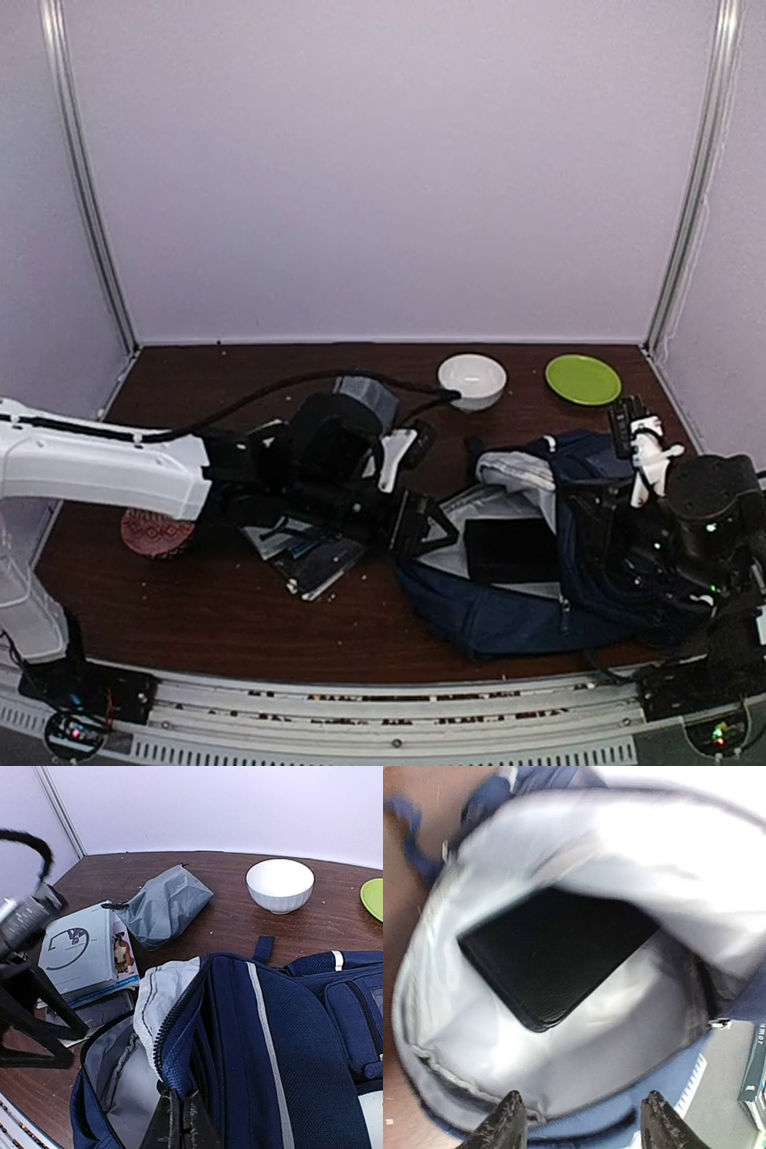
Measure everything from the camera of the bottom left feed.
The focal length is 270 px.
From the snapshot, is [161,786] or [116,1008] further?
[161,786]

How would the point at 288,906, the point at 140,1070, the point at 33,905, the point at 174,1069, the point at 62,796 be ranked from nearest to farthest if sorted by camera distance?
1. the point at 174,1069
2. the point at 33,905
3. the point at 140,1070
4. the point at 288,906
5. the point at 62,796

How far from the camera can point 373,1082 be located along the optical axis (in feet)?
0.679

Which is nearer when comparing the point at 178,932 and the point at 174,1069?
the point at 174,1069

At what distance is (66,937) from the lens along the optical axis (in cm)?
48.0

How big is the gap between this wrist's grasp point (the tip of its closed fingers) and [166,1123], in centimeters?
2.5

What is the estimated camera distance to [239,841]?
0.645 m

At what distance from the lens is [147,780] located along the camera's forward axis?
60.2 cm

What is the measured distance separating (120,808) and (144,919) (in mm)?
485

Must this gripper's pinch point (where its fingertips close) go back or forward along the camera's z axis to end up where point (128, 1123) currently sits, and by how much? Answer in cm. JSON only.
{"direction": "forward", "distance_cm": 15.0}

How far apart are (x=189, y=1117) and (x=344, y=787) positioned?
2.063 ft

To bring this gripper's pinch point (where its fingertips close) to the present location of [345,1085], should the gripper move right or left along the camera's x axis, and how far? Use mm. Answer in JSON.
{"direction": "right", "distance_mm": 143}

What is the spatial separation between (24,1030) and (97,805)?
0.789 meters

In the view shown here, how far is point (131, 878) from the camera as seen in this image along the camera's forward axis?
67.4 cm

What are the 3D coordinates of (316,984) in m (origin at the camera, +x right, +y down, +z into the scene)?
(0.146, 0.031, 0.290)

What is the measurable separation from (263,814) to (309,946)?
1.154ft

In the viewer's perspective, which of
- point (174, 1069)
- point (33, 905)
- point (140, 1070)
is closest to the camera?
point (174, 1069)

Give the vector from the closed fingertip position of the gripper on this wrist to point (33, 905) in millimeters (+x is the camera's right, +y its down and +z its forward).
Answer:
(-106, -90, 70)

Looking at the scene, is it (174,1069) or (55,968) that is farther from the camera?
(55,968)

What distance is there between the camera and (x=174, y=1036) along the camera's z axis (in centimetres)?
9.8

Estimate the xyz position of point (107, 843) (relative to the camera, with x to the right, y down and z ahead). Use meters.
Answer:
(-0.280, -0.383, 0.826)

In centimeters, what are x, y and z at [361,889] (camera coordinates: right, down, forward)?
(33.1, -13.0, 44.2)

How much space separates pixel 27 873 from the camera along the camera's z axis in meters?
0.733

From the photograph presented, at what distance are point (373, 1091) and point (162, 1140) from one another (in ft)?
0.820

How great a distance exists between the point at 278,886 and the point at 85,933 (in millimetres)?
367

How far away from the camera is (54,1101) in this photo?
0.319m

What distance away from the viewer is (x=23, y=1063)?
0.543 ft
